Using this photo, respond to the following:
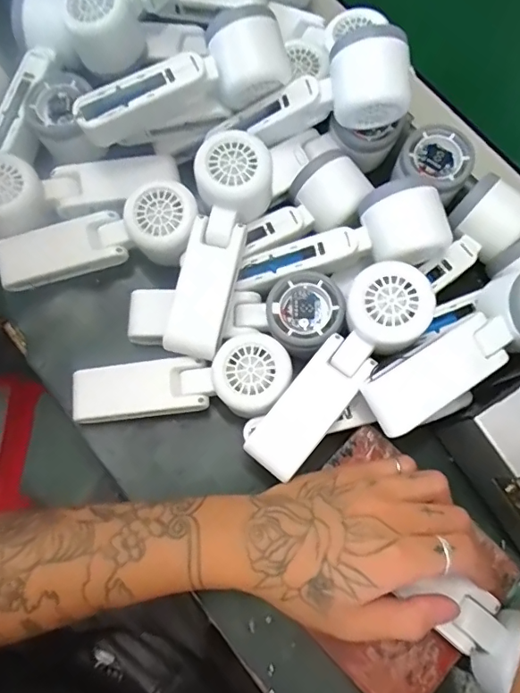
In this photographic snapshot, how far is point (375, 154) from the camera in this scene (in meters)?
0.44

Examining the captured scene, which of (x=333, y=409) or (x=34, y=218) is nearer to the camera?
(x=333, y=409)

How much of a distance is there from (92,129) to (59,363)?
180mm

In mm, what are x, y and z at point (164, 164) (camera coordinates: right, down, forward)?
(-82, -156, 436)

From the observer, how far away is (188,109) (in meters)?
0.42

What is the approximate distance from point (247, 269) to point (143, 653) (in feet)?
1.20

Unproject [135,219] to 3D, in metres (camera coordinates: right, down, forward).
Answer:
(-0.093, -0.095, 0.379)

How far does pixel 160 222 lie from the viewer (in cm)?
38.5

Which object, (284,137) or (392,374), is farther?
(284,137)

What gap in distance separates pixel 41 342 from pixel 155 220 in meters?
0.13

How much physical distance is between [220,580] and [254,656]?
0.331 feet

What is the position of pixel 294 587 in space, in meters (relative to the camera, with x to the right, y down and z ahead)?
(0.020, 0.137, 0.289)

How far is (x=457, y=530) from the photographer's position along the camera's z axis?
29.7 centimetres

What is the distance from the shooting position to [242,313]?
399 mm

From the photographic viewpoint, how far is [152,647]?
0.48 m

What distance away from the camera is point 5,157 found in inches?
16.08

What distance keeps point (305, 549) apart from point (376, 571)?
4.1 centimetres

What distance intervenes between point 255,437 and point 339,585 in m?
0.10

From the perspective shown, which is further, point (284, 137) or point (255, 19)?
point (284, 137)

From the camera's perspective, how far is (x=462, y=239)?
40.5 cm

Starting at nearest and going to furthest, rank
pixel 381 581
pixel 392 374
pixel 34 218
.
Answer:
pixel 381 581
pixel 392 374
pixel 34 218

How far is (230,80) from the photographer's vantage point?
0.38 meters

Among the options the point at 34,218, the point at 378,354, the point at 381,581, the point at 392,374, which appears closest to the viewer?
the point at 381,581
